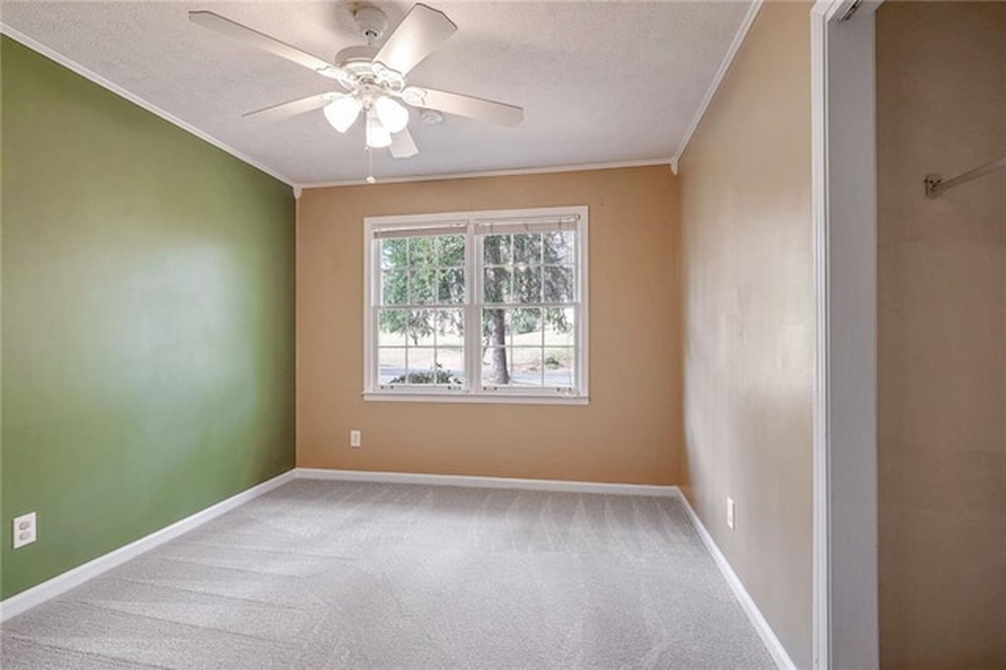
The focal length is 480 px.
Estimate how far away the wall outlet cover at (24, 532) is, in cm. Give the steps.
Edges: (24, 514), (24, 546)
Actual size ≈ 14.2 cm
Size in pixels = 546 - 514 = 32 px
Depth = focal length × actual size / size in pixels = 480 × 14.2 / 32 = 213.0 cm
